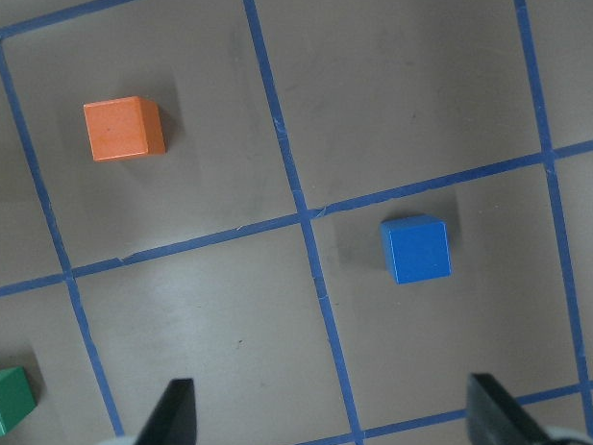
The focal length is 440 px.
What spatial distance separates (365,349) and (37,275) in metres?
0.344

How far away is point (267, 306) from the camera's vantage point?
451mm

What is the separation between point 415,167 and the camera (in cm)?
42.5

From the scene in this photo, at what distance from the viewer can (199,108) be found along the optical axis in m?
0.424

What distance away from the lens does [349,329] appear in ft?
1.481

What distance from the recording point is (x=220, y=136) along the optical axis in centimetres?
42.7

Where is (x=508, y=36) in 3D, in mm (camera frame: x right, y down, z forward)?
(194, -171, 404)

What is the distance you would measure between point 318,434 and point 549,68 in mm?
427

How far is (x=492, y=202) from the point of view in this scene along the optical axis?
42.7 centimetres

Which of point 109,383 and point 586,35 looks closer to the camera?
point 586,35

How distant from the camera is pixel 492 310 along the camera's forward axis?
44.3 cm

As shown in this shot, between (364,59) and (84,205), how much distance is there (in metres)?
0.307

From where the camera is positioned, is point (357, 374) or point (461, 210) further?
point (357, 374)

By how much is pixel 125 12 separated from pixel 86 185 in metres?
0.168

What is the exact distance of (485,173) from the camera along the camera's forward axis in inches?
16.65

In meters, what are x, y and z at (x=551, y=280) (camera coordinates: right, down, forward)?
(0.251, 0.057, 0.436)

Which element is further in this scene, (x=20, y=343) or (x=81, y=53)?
(x=20, y=343)

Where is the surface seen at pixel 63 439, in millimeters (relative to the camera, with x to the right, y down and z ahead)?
(-253, 237, 482)

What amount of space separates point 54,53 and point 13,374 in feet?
1.066

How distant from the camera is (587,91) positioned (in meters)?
0.408

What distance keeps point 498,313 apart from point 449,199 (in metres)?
0.127
